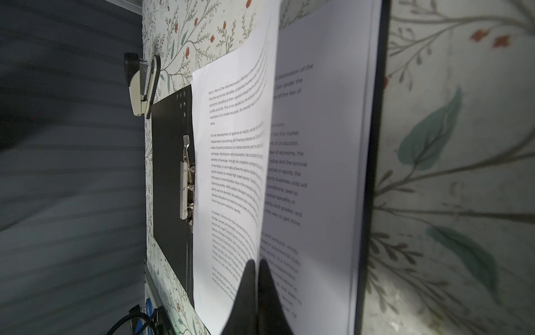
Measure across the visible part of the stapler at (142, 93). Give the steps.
Physical size ≈ 13.1 cm
Edges: (142, 59), (142, 114)
Size in the image = 114 − 59 = 55 px
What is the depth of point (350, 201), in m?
0.10
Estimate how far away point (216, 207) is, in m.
0.22
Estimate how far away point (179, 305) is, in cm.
34.1
